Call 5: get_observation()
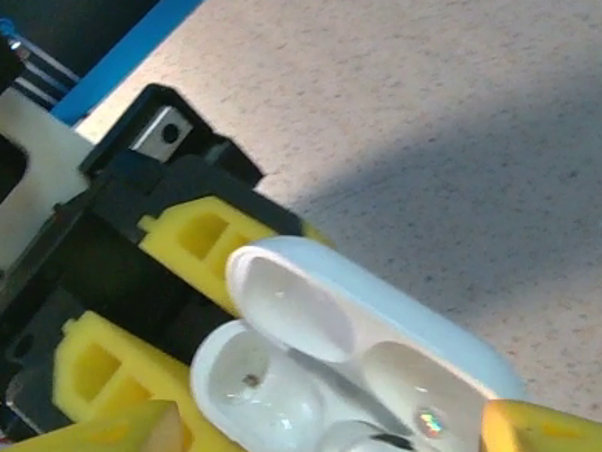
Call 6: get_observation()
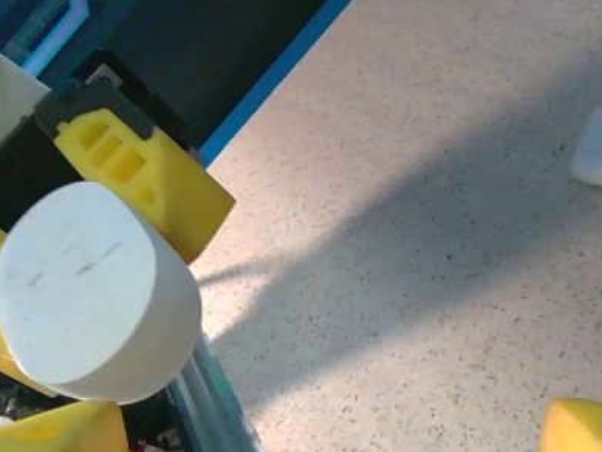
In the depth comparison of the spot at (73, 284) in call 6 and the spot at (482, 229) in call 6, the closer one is the spot at (73, 284) in call 6.
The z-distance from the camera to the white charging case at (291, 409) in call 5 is 113 millimetres.
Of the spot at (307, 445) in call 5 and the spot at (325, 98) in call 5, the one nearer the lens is the spot at (307, 445) in call 5.
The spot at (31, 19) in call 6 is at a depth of 658 millimetres.
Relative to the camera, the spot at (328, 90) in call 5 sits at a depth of 469 millimetres.
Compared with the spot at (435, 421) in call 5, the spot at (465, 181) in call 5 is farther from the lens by 282 millimetres.
